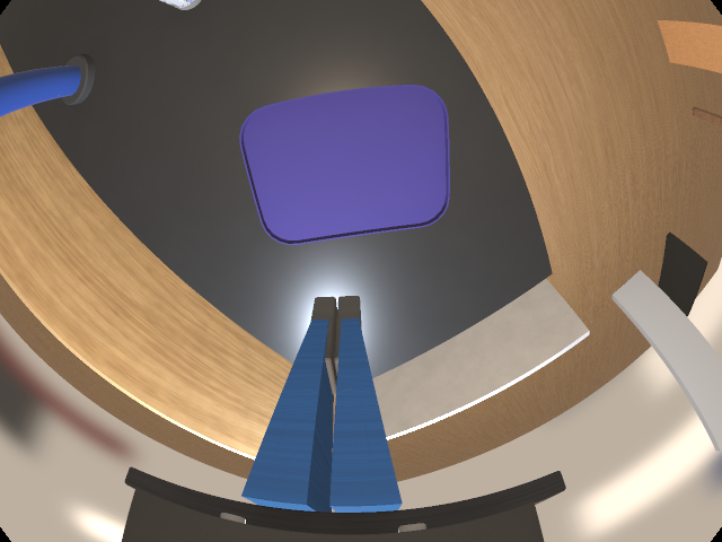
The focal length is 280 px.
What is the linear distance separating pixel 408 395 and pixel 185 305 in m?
0.598

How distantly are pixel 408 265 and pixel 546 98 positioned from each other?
1093 mm

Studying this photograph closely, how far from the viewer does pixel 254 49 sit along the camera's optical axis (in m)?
0.254

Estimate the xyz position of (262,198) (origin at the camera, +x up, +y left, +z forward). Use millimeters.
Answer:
(105, 142, 370)

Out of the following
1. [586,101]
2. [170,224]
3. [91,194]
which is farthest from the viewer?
[586,101]

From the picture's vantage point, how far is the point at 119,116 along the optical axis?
263 mm

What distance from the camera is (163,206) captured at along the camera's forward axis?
1.178 feet

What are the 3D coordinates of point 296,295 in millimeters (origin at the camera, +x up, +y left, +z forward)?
(-43, 115, 476)

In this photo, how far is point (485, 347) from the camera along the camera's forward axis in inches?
23.38

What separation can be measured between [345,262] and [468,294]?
0.811 ft

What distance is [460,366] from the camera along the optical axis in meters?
0.604

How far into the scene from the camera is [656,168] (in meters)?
0.969

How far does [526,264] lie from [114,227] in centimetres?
92.0

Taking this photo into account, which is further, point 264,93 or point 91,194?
point 91,194

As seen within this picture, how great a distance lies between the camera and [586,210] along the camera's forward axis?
3.751 feet

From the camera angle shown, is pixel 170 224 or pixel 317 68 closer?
pixel 317 68

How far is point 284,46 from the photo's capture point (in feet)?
0.845
